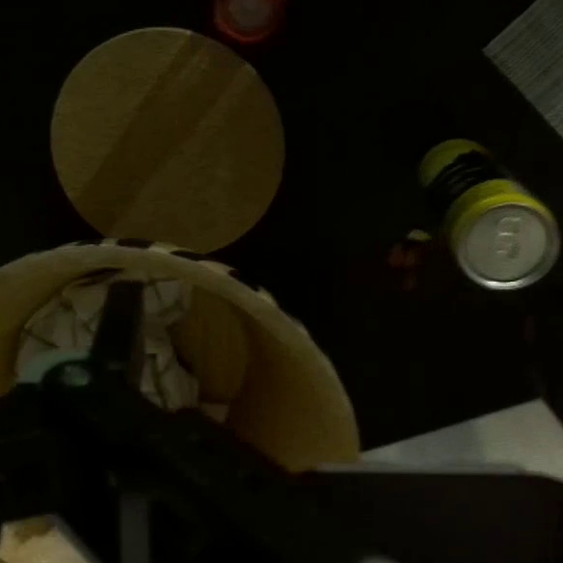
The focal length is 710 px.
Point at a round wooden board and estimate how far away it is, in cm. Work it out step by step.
Location: (168, 138)
Edges: (51, 116), (285, 158)
Size in pixels = √((285 - 51)² + (158 - 116)²) = 238 px
Real size ≈ 18.4 cm
Depth = focal length · real size / size in pixels = 710 · 18.4 / 238 = 54.9 cm
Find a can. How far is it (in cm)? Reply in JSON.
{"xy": [503, 239], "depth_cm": 40.6}
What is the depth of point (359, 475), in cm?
9.3
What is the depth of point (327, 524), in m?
0.075
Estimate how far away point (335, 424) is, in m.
0.456
